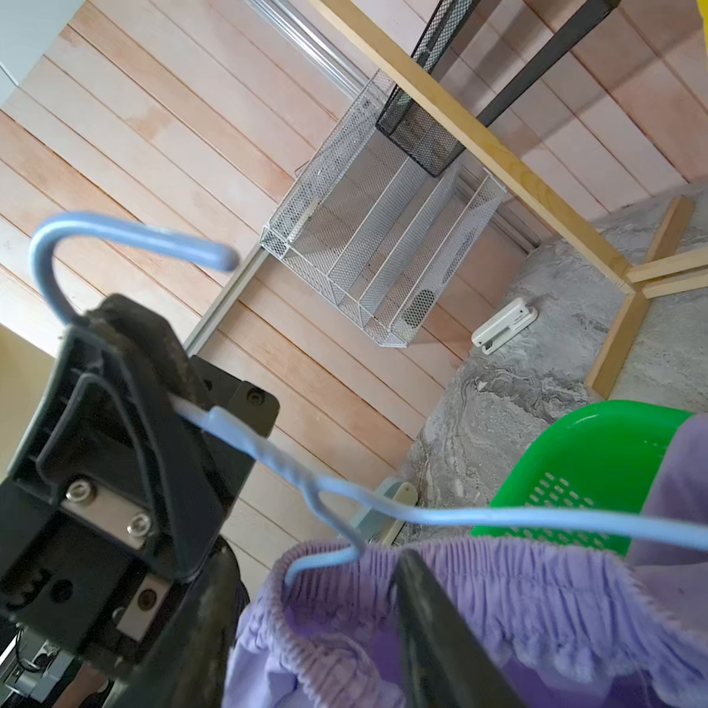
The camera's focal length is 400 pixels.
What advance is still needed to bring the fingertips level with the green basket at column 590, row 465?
190mm

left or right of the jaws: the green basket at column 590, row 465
right

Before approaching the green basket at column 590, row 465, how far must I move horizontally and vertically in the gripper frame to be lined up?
right by 222mm; down by 137mm

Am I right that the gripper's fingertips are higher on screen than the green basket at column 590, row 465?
no

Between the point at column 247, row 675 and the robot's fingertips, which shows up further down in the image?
the point at column 247, row 675

